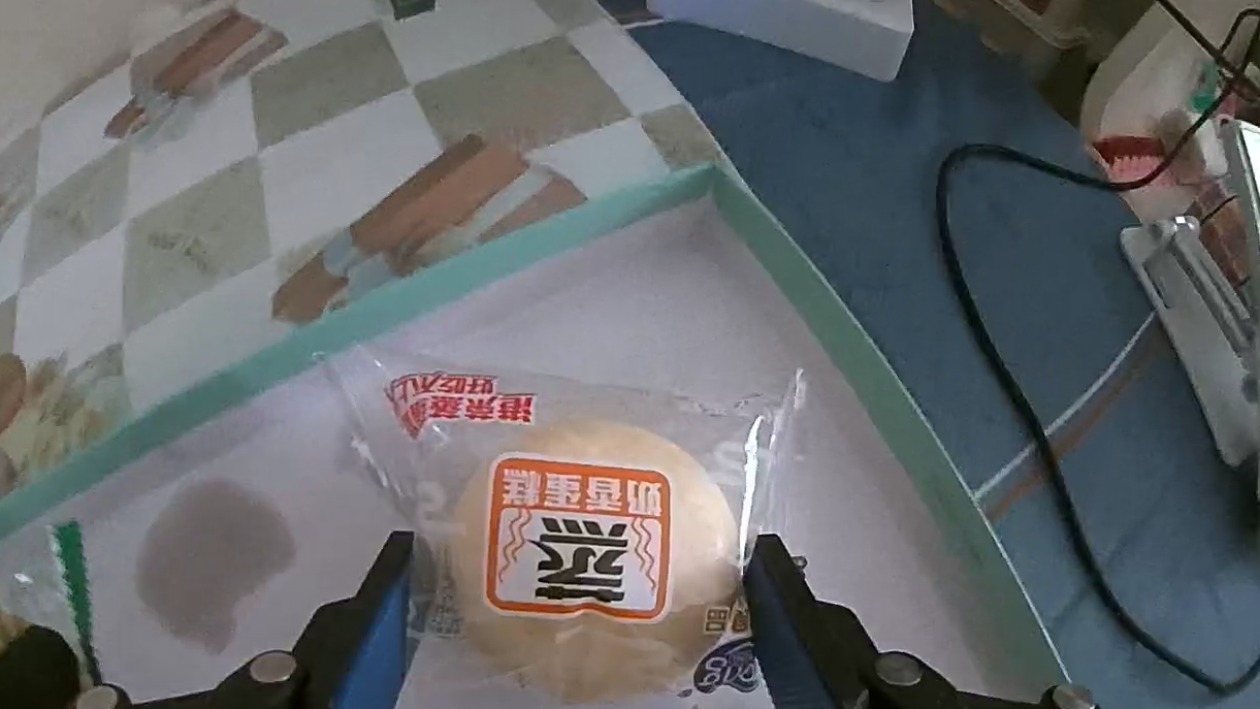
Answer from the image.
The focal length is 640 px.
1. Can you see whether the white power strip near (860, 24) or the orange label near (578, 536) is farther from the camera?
the white power strip
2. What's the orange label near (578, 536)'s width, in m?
0.030 m
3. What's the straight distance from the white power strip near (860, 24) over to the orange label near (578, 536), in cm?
23.4 cm
